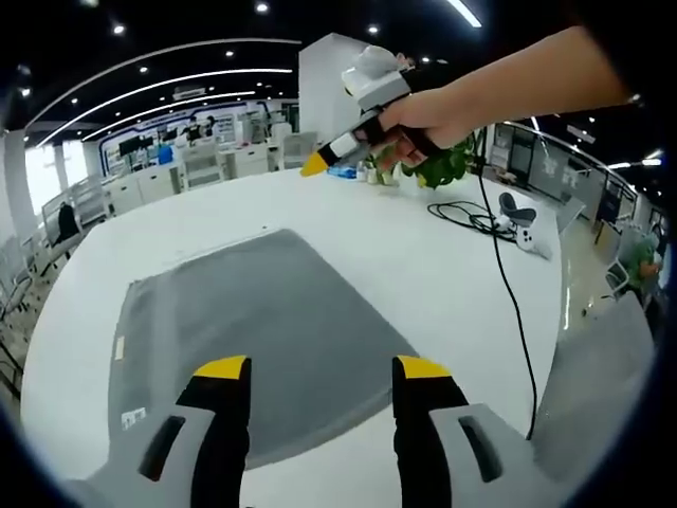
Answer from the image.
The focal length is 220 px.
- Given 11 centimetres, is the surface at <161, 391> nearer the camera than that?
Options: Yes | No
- No
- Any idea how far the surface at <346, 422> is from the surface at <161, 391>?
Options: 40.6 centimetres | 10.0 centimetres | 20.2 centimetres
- 20.2 centimetres
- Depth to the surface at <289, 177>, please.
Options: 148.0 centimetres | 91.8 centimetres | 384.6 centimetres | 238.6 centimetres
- 91.8 centimetres
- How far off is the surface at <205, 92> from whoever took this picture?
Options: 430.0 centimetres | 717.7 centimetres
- 430.0 centimetres
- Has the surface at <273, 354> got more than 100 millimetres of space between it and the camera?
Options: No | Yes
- Yes
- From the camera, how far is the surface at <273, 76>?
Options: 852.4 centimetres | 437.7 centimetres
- 437.7 centimetres
